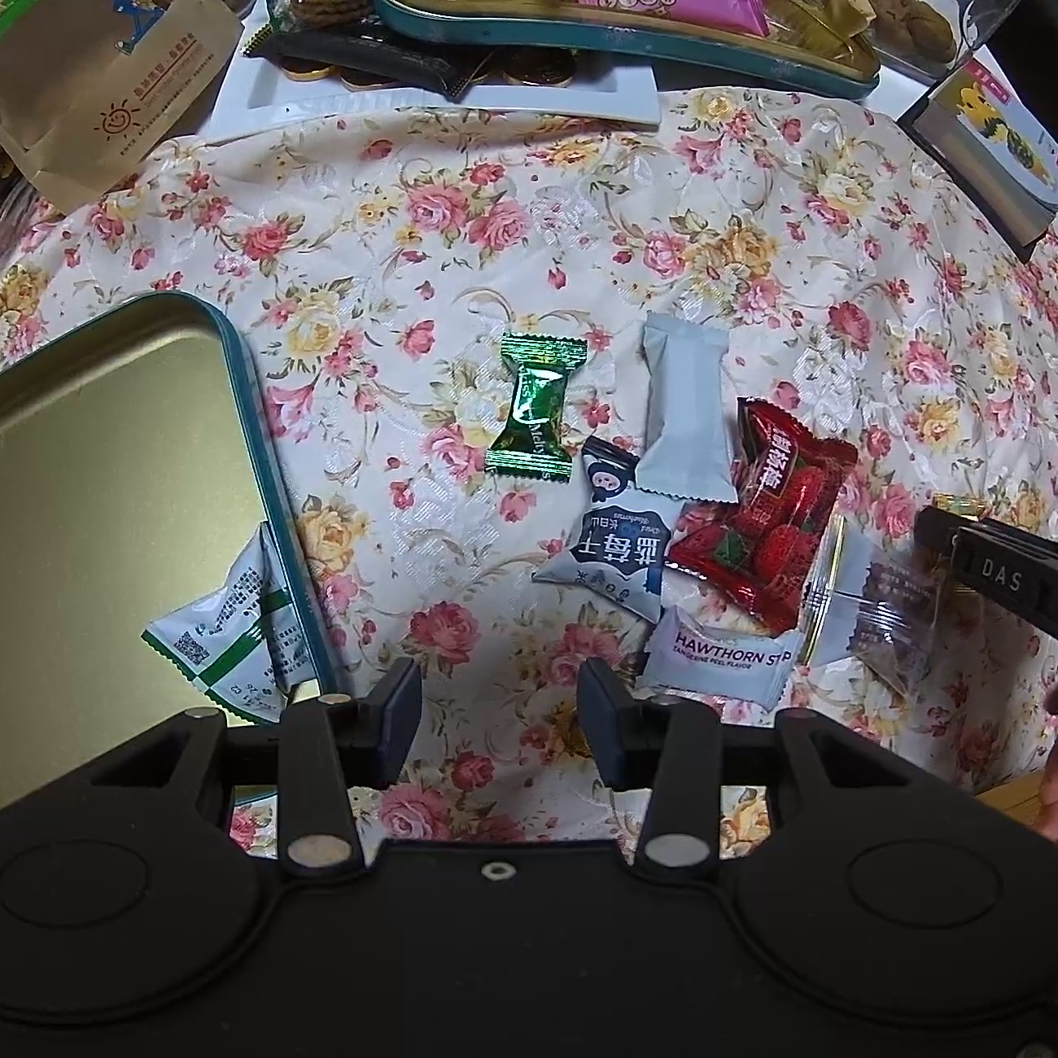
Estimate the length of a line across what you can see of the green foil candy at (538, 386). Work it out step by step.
Physical size ≈ 5.8 cm
Endpoints: (526, 477), (545, 335)
Size in pixels = √((545 − 526)² + (477 − 335)²) = 143 px
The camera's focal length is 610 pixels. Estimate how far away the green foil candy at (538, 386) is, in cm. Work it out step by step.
Distance = focal length × physical size ÷ size in pixels = 610 × 5.8 ÷ 143 = 24.7 cm
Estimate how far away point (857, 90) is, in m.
0.246
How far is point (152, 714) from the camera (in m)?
0.226
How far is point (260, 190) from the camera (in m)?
0.243
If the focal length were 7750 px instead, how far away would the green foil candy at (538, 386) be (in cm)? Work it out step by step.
Distance = focal length × physical size ÷ size in pixels = 7750 × 5.8 ÷ 143 = 314.3 cm
